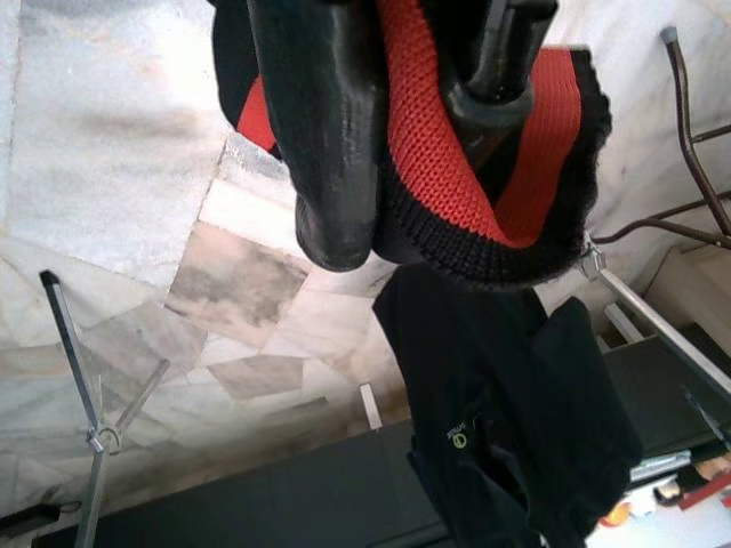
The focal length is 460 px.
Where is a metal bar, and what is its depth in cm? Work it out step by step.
Position in the image: (51, 284)
Edge pixels: (47, 271), (98, 428)
Span in pixels = sqrt((98 - 47)^2 + (428 - 271)^2) = 165 px
True span ≈ 35.5 cm
Depth = focal length * true span / span in pixels = 460 * 35.5 / 165 = 99.0 cm
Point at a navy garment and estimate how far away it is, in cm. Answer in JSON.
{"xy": [527, 444], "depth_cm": 67.5}
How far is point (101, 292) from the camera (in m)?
1.060
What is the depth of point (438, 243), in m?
0.062
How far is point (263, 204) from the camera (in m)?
0.986
